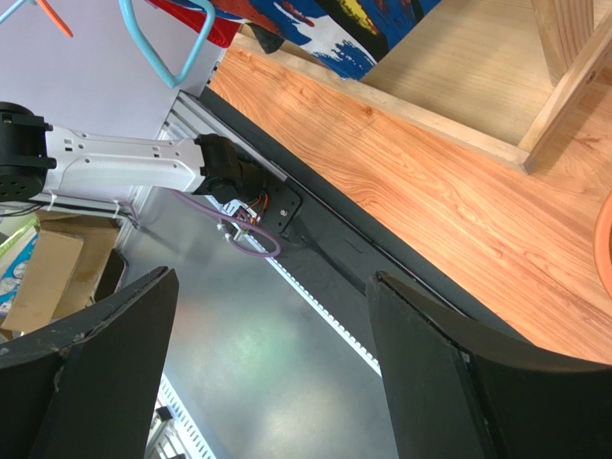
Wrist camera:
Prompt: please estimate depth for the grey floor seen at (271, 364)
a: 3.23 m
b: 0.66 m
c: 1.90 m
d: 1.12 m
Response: b

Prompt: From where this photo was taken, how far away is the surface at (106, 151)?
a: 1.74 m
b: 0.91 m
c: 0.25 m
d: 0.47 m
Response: d

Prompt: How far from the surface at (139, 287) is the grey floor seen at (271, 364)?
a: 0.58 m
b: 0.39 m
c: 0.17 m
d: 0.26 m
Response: a

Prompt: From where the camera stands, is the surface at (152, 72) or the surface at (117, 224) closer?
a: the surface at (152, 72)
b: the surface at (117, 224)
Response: a

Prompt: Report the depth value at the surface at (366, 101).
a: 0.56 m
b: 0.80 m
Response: a

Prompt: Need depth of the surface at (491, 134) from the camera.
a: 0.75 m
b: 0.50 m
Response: b

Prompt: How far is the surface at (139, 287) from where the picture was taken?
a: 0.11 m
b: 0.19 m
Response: a

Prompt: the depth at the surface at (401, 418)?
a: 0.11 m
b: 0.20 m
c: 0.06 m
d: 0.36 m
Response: a

